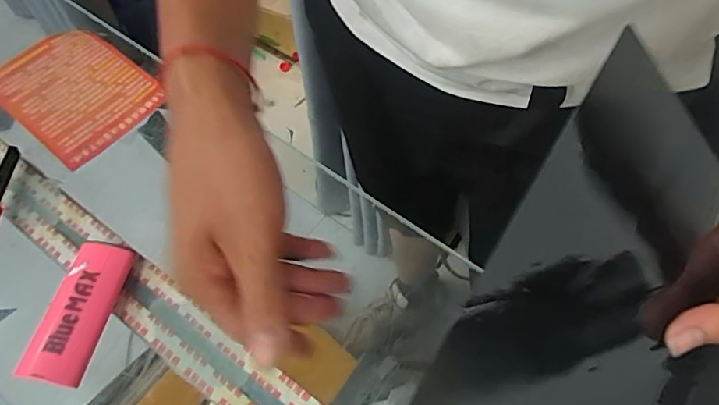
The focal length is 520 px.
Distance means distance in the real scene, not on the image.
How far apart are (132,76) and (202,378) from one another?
263 millimetres

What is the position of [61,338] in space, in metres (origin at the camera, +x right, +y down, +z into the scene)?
(-0.181, 0.082, 0.321)

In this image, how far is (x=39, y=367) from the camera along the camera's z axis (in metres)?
0.32

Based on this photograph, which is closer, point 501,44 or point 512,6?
point 512,6

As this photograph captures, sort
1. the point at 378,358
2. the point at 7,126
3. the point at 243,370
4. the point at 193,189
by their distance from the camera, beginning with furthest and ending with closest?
the point at 378,358, the point at 7,126, the point at 243,370, the point at 193,189

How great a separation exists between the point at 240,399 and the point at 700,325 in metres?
0.26

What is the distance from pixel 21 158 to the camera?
39.9 centimetres

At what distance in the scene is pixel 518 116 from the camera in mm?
412

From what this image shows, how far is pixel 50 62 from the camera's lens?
1.500 ft

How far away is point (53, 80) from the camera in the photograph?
0.45 metres

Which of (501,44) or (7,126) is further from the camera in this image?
(7,126)

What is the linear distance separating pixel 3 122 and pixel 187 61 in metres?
0.26

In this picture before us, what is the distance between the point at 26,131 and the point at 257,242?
0.28 meters

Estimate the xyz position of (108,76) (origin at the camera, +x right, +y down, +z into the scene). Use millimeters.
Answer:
(-214, -108, 447)

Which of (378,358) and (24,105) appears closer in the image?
(24,105)

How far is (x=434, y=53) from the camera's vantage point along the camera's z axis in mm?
340

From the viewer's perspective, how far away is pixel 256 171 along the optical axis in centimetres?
24.8

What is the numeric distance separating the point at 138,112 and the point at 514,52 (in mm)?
301

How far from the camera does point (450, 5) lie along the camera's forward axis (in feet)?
0.93

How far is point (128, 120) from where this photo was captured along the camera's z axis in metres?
0.42

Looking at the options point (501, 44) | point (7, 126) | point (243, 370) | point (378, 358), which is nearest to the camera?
point (501, 44)

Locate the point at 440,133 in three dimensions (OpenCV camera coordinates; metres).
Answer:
(0.078, -0.066, 0.494)

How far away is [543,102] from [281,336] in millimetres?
267
